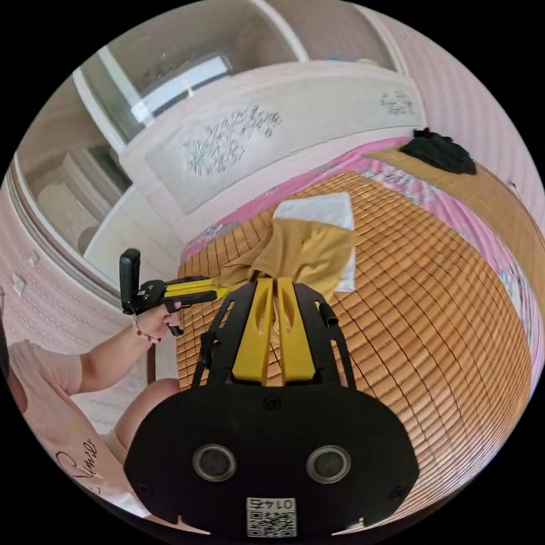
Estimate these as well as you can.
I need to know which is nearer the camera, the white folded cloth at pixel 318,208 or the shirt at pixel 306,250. Looks like the shirt.
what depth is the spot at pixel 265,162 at 24.2 inches from the camera.
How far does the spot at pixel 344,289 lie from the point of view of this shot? Approximately 12.0 inches.
